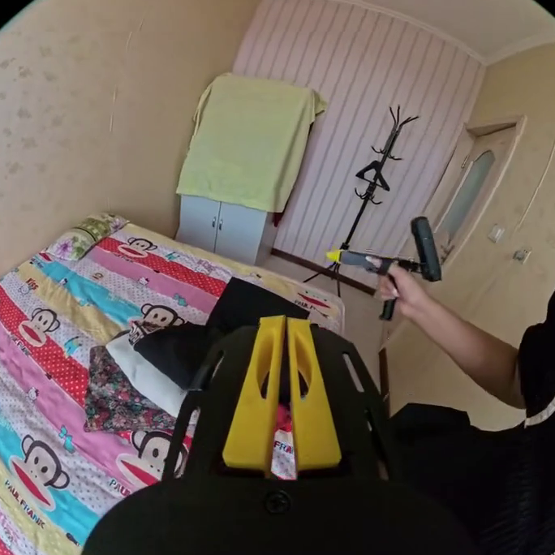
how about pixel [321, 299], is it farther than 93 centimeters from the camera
Yes
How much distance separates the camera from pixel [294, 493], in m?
0.040 meters
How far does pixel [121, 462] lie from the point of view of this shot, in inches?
25.0 inches
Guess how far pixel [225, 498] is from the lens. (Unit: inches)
1.5 inches
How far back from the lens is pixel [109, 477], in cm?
57.8 centimeters
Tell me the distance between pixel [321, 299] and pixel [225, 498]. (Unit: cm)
186.9 centimeters
